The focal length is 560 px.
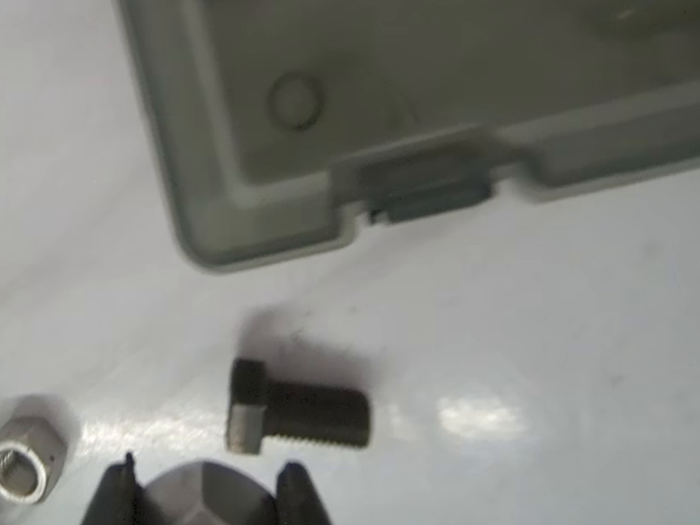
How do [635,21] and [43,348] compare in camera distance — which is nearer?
[635,21]

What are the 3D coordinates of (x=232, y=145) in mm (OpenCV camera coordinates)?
(-34, -31, 156)

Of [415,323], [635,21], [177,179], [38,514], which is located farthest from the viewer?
[38,514]

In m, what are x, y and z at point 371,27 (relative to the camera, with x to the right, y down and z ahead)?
(0.005, -0.057, 0.146)

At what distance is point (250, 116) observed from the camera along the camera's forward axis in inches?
6.06

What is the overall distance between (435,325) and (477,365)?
0.01 m

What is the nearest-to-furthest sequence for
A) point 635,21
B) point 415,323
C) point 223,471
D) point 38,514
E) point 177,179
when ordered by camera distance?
point 223,471 → point 177,179 → point 635,21 → point 415,323 → point 38,514

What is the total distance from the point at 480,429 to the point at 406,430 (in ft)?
0.07

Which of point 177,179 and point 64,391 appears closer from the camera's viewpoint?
point 177,179

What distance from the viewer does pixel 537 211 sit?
165 mm

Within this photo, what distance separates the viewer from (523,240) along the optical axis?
0.17 meters

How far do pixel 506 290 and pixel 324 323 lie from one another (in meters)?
0.05

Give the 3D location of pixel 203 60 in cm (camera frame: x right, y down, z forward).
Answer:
(-4.0, -5.3, 14.8)

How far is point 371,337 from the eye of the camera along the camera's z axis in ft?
0.58

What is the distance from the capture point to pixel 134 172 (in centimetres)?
16.1

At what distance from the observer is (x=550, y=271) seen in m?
0.17

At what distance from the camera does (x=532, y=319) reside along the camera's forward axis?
175mm

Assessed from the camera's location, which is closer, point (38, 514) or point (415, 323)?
point (415, 323)

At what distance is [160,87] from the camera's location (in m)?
0.11

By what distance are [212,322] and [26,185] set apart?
7.3cm

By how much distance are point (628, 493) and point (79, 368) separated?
0.538 feet

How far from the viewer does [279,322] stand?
0.17 metres
